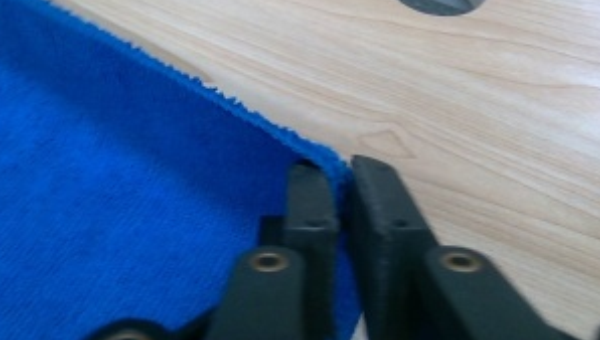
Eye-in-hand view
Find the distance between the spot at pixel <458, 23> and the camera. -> 7.7 inches, roughly.
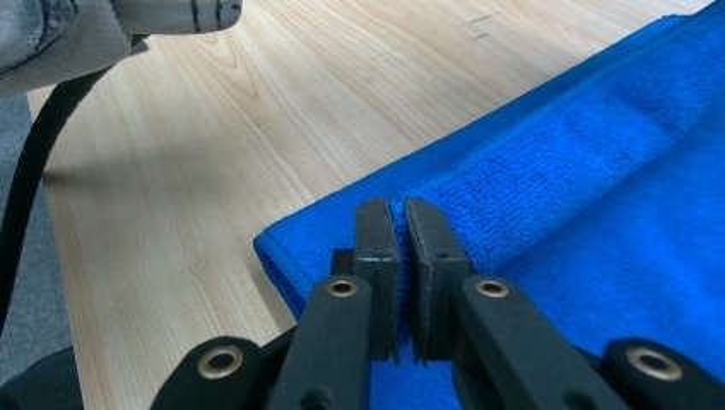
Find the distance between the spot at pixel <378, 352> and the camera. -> 3.1 inches, roughly.
